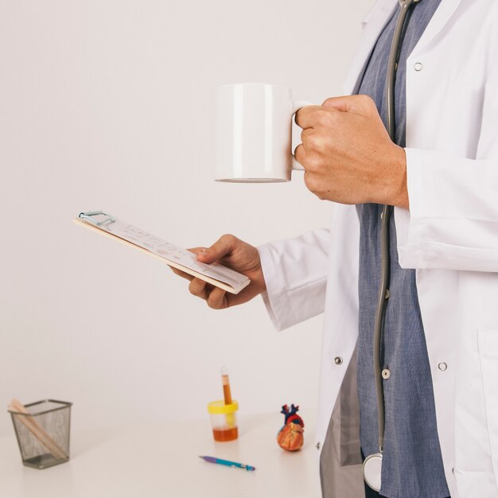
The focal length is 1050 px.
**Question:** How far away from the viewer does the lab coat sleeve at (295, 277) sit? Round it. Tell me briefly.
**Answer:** Somewhere near 5 ft.

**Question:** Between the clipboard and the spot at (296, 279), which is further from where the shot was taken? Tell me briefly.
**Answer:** That's the spot at (296, 279).

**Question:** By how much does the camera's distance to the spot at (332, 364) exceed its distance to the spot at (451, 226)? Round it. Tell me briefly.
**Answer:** 1 ft more distance.

